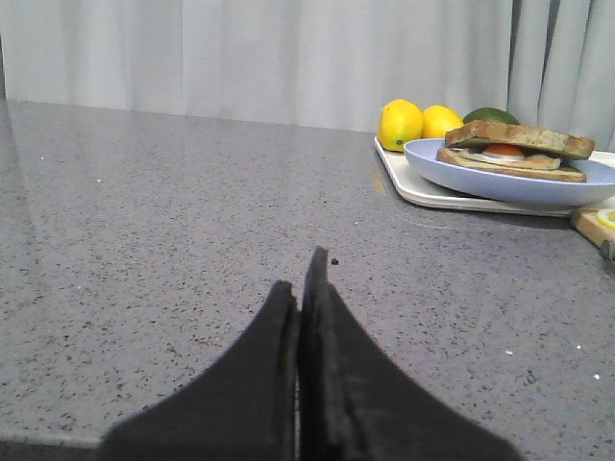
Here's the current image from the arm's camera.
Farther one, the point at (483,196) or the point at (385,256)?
The point at (483,196) sits farther back.
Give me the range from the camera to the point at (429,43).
Roughly 0.727 m.
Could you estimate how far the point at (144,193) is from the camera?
Approximately 0.445 m.
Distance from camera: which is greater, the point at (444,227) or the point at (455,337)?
The point at (444,227) is the farther one.
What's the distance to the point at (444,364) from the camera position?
It's roughly 0.249 m from the lens.
